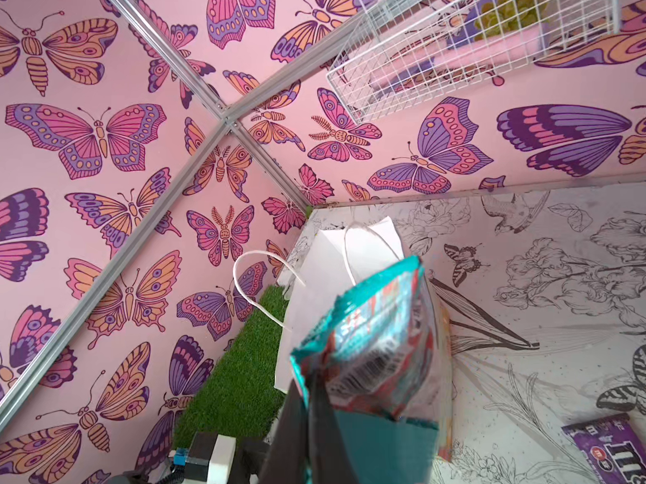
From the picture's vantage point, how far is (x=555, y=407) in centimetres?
38.5

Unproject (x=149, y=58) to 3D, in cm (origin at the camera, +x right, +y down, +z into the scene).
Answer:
(-43.8, -43.3, 67.5)

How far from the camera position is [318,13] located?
0.491 metres

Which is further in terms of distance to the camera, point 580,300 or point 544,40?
point 580,300

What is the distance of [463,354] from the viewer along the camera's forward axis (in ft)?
1.564

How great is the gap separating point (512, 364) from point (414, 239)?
0.958 ft

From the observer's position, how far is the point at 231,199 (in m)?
0.842

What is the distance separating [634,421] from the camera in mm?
345

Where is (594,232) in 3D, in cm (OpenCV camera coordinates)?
(41.8, -1.5, 46.5)

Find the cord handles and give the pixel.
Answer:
(235, 277)

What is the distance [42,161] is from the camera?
0.545 metres

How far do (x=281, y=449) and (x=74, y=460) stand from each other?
0.859 meters

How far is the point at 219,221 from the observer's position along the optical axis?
32.17 inches

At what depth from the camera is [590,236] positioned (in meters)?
0.465

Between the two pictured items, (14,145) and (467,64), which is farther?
(14,145)

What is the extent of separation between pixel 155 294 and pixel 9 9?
614 millimetres

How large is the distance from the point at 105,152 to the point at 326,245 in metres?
0.581
